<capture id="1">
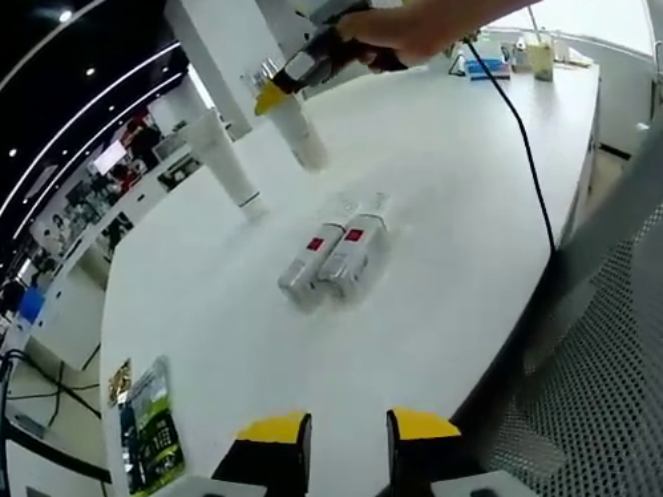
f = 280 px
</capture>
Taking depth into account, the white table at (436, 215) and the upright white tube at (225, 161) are 29.4 cm apart.
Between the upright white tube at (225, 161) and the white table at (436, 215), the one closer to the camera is the white table.
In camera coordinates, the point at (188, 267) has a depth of 42.3 cm.
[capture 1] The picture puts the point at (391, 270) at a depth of 24.9 cm.
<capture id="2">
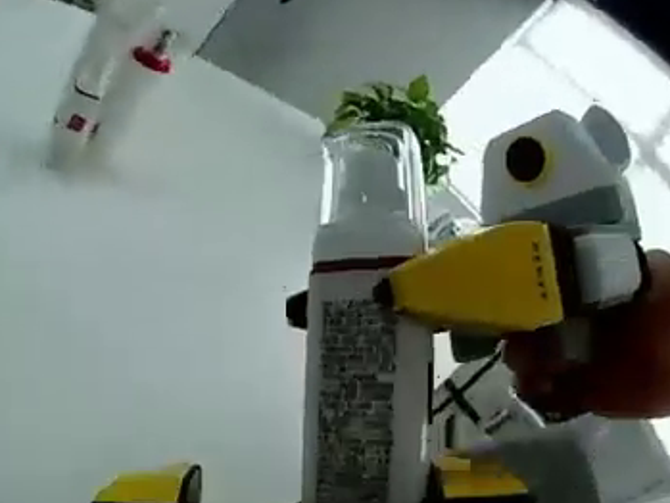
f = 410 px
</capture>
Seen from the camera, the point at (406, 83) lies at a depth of 266.5 cm.
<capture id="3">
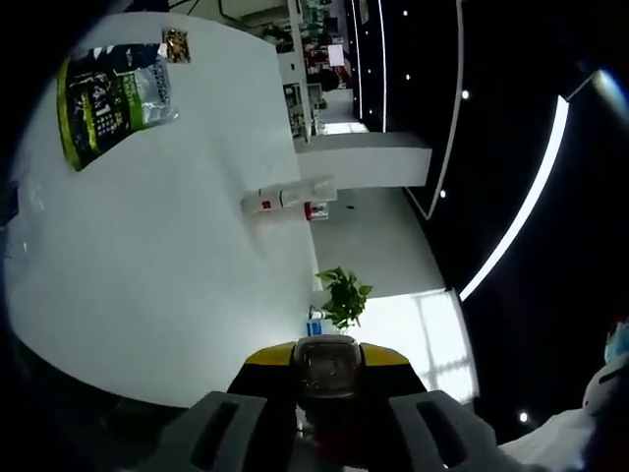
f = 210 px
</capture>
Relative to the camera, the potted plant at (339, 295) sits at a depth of 122.8 cm.
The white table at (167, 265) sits 17.1 cm from the camera.
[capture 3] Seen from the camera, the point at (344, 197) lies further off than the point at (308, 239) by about 249.8 cm.
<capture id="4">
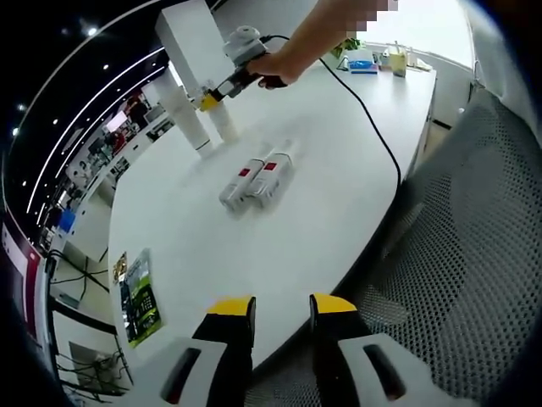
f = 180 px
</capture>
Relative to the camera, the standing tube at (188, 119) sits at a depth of 30.8 cm.
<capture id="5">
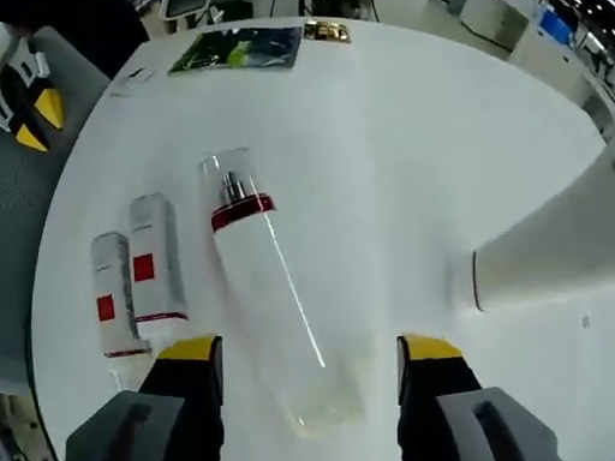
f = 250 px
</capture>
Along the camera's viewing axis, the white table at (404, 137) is 20.1 cm out.
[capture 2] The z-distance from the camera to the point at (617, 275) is 10.2 cm.
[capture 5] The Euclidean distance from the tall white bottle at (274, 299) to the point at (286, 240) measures 4.5 cm.
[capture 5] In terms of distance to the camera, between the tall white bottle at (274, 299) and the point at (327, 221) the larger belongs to the point at (327, 221).
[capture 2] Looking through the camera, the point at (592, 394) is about 16.9 cm away.
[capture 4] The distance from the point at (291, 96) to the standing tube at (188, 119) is 36.6 cm.
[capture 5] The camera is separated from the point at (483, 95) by 24.4 cm.
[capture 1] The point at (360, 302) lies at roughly 23.6 cm from the camera.
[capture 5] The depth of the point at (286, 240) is 16.4 cm.
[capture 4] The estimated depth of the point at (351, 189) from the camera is 21.4 cm.
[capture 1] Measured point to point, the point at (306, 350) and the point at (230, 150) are 30.1 cm apart.
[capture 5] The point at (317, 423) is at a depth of 12.2 cm.
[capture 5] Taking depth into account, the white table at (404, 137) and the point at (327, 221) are 10.9 cm apart.
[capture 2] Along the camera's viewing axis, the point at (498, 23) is 240.7 cm out.
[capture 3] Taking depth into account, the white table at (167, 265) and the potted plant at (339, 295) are 111.9 cm apart.
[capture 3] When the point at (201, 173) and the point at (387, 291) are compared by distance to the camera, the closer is the point at (201, 173).
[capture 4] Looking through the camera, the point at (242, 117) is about 49.4 cm away.
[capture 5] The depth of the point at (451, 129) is 21.1 cm.
